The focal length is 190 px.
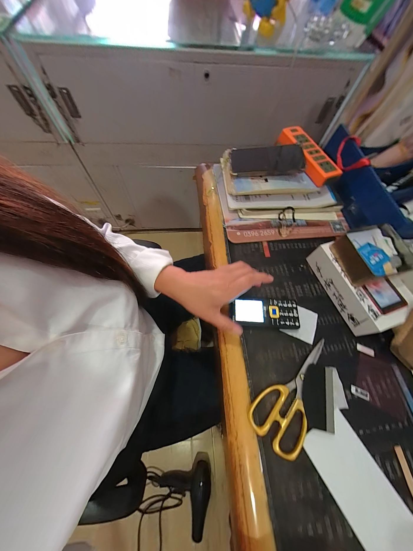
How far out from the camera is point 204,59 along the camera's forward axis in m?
0.552

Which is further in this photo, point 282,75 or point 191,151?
point 191,151

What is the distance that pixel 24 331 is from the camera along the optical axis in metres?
0.162

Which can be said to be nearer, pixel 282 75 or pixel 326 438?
pixel 326 438

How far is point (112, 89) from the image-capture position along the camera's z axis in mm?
610

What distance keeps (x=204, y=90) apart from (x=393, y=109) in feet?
1.917

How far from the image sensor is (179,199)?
105.3 cm

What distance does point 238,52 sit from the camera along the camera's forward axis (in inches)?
22.22

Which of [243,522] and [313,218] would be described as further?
[313,218]

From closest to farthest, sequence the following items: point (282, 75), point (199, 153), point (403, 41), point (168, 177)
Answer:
point (403, 41) < point (282, 75) < point (199, 153) < point (168, 177)

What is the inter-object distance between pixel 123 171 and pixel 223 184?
0.684 meters

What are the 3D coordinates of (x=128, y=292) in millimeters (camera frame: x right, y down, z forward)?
(-115, 25, 278)

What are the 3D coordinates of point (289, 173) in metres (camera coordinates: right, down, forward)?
(0.189, -0.232, 0.428)

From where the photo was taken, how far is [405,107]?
0.363m

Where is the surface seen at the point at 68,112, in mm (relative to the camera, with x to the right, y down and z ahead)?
(-475, -563, 646)

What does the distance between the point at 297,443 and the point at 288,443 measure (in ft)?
0.042

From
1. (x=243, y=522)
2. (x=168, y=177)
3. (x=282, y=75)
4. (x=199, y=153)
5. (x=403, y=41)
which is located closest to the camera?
(x=243, y=522)

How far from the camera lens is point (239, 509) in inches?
10.08

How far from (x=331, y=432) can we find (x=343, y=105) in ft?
3.494

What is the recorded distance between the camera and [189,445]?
0.869m

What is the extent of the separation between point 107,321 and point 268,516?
0.331m

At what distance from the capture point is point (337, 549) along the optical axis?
240 mm

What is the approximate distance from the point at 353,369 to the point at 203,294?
0.293 metres
